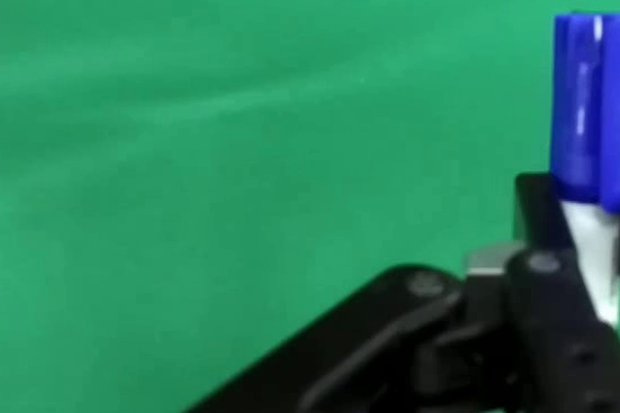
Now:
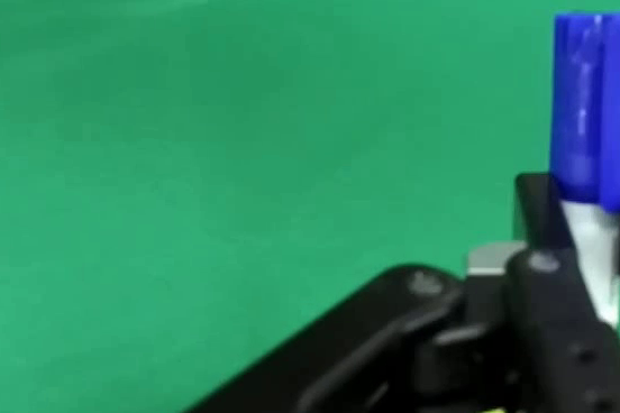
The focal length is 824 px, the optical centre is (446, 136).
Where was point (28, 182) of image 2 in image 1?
[28, 305]
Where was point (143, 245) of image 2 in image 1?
[133, 383]
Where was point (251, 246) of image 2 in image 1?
hidden
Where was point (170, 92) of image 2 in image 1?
[188, 209]
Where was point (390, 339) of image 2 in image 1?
on the gripper
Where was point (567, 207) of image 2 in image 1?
on the gripper
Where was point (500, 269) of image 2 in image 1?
on the gripper
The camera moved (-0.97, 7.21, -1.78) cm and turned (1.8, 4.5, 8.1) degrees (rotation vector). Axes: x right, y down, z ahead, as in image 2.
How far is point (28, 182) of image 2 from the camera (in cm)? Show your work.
In image 1: (28, 305)
Lens distortion: small
Corrected for the turn = (28, 305) rotated by (-1.8, -4.5, -8.1) degrees = (-29, 405)
Parallax in y = 405 - 182 = 223 px
Pixels from centre = 405 - 136 = 269 px
Depth = (focal length · move down - pixels from centre · move ahead) / parallax = (824 · 7.21 - 269 · (-1.78)) / 223 = (5941.04 - (-478.82)) / 223 = 6419.86 / 223 = 28.8 cm
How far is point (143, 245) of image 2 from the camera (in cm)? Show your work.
In image 1: (133, 383)
Lens distortion: small
Corrected for the turn = (133, 383) rotated by (-1.8, -4.5, -8.1) degrees = (95, 468)
Parallax in y = 468 - 245 = 223 px
Pixels from centre = 468 - 136 = 332 px
Depth = (focal length · move down - pixels from centre · move ahead) / parallax = (824 · 7.21 - 332 · (-1.78)) / 223 = (5941.04 - (-590.96)) / 223 = 6532 / 223 = 29.3 cm
